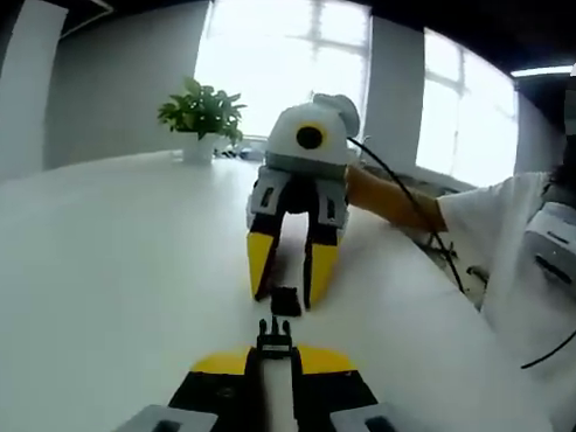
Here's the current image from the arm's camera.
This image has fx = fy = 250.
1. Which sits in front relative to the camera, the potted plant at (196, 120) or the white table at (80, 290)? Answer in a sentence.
Comparing the potted plant at (196, 120) and the white table at (80, 290), the smaller distance from the camera belongs to the white table.
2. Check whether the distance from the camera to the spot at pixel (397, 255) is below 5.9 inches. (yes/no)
no
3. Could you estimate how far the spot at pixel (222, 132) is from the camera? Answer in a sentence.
The range from the camera to the spot at pixel (222, 132) is 929 millimetres.
